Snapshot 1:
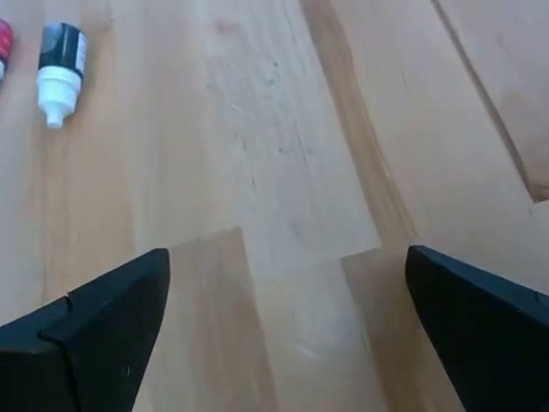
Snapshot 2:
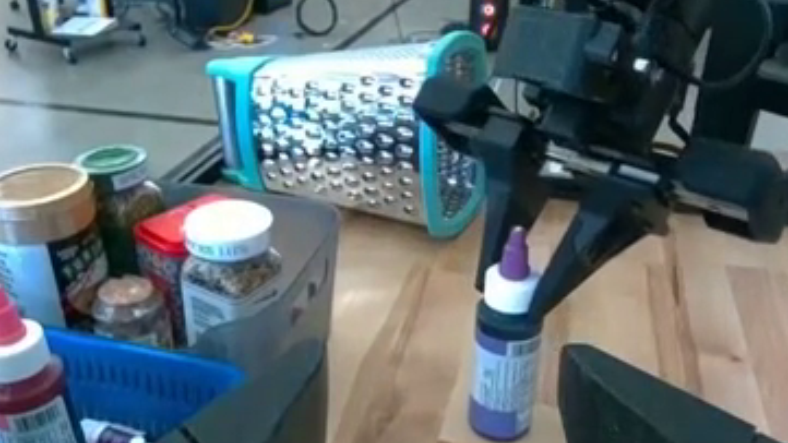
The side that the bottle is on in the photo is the left.
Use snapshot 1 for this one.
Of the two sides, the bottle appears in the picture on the left.
